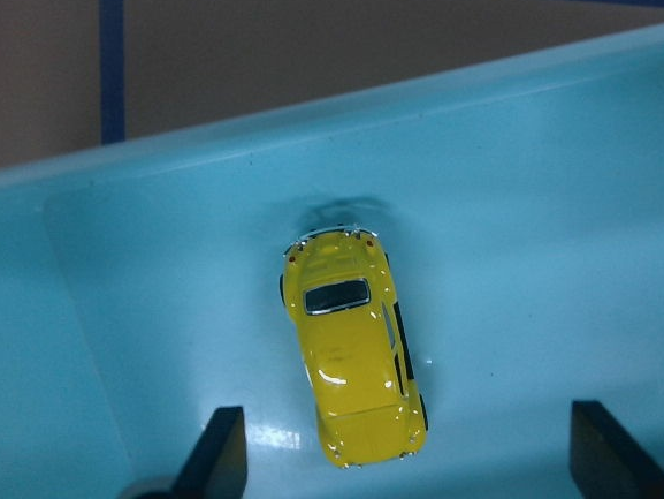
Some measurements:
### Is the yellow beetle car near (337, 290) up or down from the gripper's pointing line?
up

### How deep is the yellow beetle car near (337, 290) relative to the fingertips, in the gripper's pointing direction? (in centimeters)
3.6

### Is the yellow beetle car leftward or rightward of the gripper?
left

